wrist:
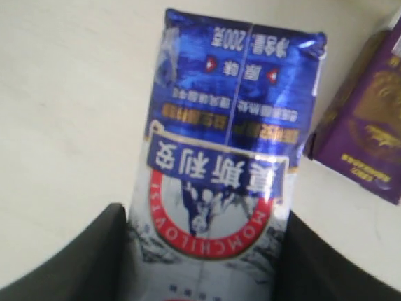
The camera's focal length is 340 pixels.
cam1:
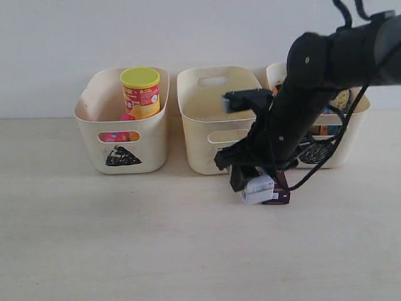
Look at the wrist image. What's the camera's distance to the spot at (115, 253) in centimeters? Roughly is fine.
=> Approximately 10 centimeters
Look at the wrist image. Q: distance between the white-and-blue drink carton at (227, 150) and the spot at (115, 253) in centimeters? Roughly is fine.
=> Approximately 5 centimeters
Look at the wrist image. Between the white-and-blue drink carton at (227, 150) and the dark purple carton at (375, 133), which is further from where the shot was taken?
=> The dark purple carton
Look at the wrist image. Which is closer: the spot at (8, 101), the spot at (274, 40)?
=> The spot at (274, 40)
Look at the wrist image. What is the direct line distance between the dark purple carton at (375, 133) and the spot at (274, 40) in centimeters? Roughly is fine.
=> Approximately 11 centimeters
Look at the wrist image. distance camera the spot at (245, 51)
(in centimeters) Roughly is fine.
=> Approximately 8 centimeters
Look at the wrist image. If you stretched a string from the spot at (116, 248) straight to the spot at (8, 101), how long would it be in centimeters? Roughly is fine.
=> Approximately 18 centimeters
